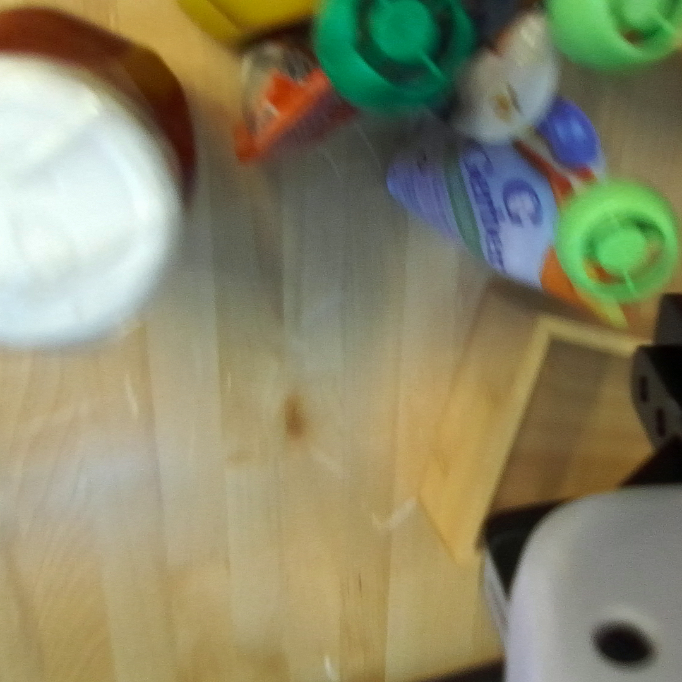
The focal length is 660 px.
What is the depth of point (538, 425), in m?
0.360
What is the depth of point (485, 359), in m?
0.318
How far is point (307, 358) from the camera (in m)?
0.306
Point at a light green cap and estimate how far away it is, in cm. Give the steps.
Position in the image: (617, 226)
Opposite edges: (602, 299), (633, 182)
Size in pixels = √((633 - 602)² + (299 - 182)²) = 121 px
True size ≈ 3.0 cm
Depth = focal length × true size / size in pixels = 660 × 3.0 / 121 = 16.4 cm
